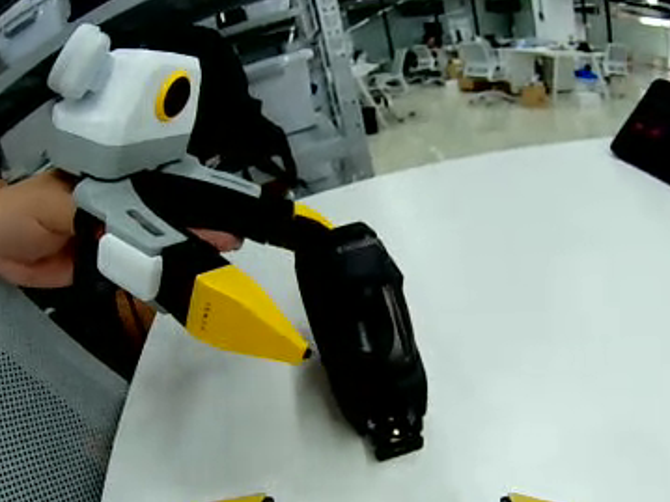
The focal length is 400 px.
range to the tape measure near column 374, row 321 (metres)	0.180
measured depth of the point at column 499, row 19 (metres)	4.839
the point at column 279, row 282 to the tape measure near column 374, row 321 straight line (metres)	0.190
